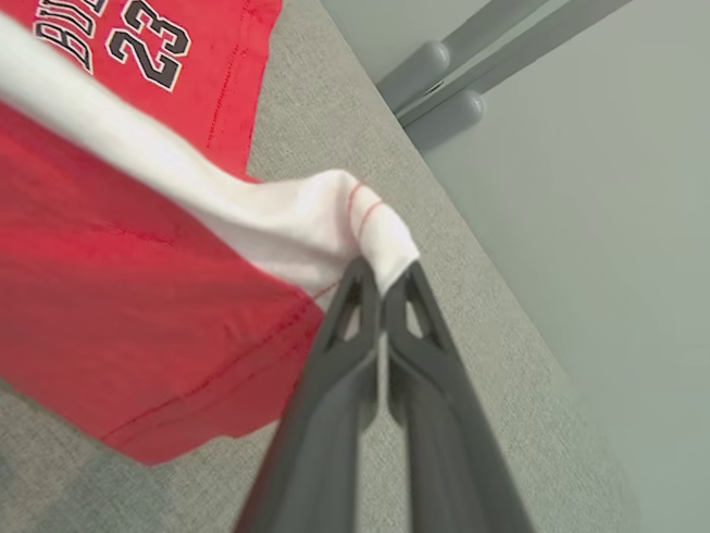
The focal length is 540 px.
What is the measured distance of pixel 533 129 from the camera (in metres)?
0.591

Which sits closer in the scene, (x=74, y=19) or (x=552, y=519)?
(x=74, y=19)

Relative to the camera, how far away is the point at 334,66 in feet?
1.079

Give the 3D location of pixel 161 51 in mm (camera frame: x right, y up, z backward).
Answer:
(-89, 99, -243)

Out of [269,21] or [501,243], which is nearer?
[269,21]

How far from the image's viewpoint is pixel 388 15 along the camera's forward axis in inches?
24.13

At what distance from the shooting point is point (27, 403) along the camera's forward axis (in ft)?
0.612

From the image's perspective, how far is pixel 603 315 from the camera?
67.2cm

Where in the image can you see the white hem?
[363,232]

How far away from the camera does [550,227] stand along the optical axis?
0.648 m

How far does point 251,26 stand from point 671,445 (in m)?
0.741

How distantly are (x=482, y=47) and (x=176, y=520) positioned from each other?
53.5 cm

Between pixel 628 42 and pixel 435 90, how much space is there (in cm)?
22.3

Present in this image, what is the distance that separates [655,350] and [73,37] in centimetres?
67.9

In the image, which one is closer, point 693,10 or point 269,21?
point 269,21

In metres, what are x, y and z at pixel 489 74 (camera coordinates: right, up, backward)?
(0.151, 0.214, -0.585)

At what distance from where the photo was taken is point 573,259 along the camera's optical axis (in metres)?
0.654

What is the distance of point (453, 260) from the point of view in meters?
0.347
